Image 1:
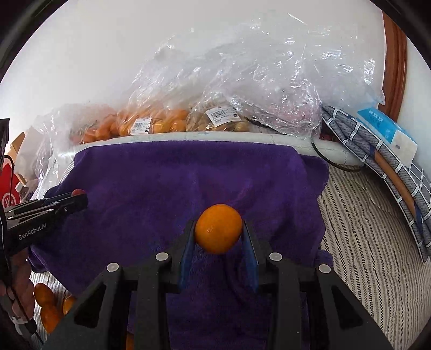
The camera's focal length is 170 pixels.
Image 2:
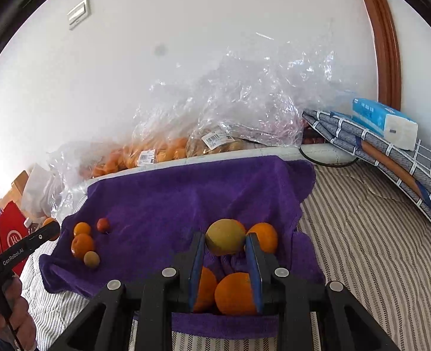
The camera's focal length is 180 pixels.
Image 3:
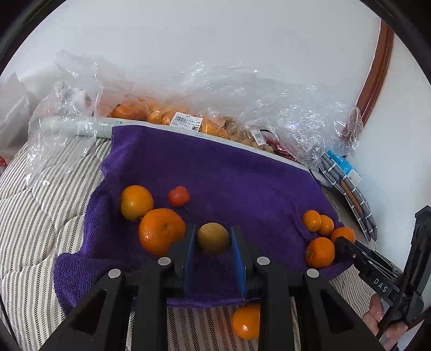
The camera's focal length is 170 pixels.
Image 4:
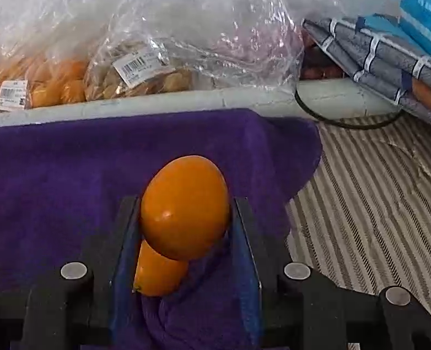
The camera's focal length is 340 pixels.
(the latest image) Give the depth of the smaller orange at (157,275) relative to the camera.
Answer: 17.2 centimeters
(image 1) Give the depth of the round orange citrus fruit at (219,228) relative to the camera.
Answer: 10.2 centimeters
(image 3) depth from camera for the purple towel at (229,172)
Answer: 25.1 centimeters
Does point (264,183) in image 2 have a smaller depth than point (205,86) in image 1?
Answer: Yes
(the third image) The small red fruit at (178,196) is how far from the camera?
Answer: 16.5 centimeters
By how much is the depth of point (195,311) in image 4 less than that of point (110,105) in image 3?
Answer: 3.6 centimeters
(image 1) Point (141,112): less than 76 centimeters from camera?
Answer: Yes
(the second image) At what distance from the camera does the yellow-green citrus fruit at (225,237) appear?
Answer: 11.4 centimeters
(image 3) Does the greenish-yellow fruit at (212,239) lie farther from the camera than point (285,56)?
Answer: No
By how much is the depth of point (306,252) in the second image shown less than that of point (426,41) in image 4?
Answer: 16.6 centimeters
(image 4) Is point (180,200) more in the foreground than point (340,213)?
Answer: Yes
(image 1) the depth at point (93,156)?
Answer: 22.1 centimeters
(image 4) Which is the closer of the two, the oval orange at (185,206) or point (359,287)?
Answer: The oval orange at (185,206)
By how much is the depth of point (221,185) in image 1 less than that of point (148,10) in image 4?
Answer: 12.0 centimeters
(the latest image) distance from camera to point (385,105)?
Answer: 25.8 centimeters
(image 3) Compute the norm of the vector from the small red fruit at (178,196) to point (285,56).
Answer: 43.7 centimeters
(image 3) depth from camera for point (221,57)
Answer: 28.7 centimeters
